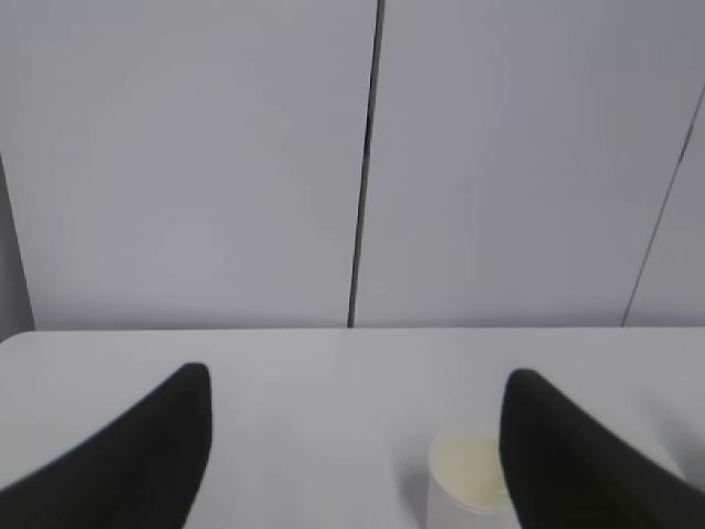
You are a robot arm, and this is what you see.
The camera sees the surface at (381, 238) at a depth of 660 mm.
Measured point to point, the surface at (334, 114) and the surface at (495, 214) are 237 mm apart.
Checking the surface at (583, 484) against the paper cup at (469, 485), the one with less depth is the surface at (583, 484).
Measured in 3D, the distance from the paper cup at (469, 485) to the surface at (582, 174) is 398 mm.
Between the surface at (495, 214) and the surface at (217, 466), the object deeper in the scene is the surface at (495, 214).
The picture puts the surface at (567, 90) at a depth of 608 mm.
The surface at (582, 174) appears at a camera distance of 660 mm.
